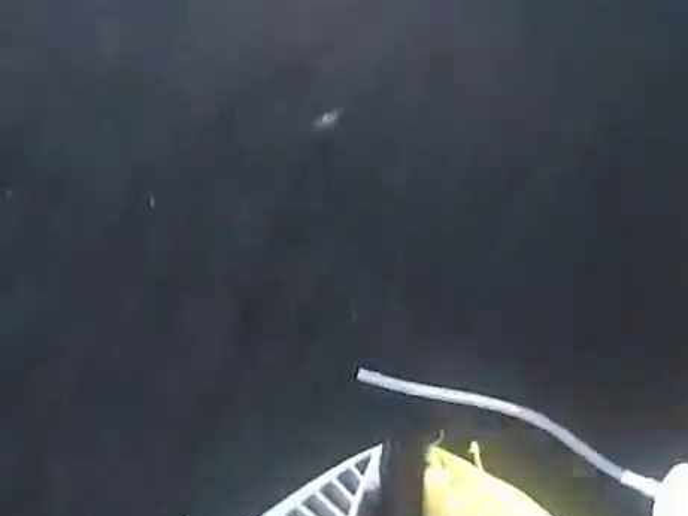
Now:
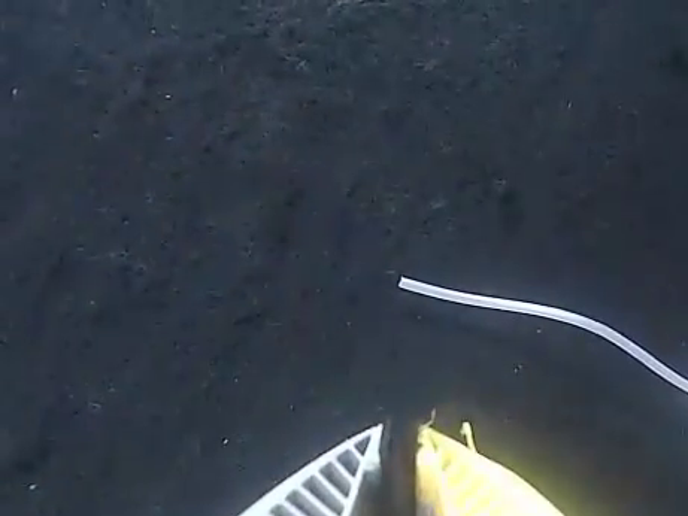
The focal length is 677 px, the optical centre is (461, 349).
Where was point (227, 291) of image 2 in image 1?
[196, 379]
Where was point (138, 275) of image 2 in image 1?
[112, 362]
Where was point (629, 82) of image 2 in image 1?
[567, 204]
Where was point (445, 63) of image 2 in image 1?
[406, 182]
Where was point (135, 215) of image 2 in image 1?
[113, 308]
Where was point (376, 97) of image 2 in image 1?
[343, 210]
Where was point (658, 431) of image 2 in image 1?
[592, 515]
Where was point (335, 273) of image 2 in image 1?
[298, 364]
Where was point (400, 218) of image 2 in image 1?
[361, 316]
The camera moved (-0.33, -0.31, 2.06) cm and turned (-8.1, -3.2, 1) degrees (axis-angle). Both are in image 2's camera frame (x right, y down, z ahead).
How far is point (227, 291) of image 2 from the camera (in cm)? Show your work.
Same point in image 1: (196, 379)
Lens distortion: small
With the camera's turn undone = (196, 379) rotated by (8.1, 3.2, -1) degrees = (238, 288)
Parallax in x = 238 − 227 = 11 px
Pixels from centre = 238 − 461 = -223 px
Depth = (focal length × move right − pixels from centre × move ahead) / parallax = (677 × (-0.33) − (-223) × 2.06) / 11 = (-223.41 − (-459.38)) / 11 = 235.97 / 11 = 21.5 cm
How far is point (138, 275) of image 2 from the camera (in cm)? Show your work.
Same point in image 1: (112, 362)
Lens distortion: small
With the camera's turn undone = (112, 362) rotated by (8.1, 3.2, -1) degrees = (156, 272)
Parallax in x = 156 − 138 = 18 px
Pixels from centre = 156 − 461 = -305 px
Depth = (focal length × move right − pixels from centre × move ahead) / parallax = (677 × (-0.33) − (-305) × 2.06) / 18 = (-223.41 − (-628.3)) / 18 = 404.89 / 18 = 22.5 cm
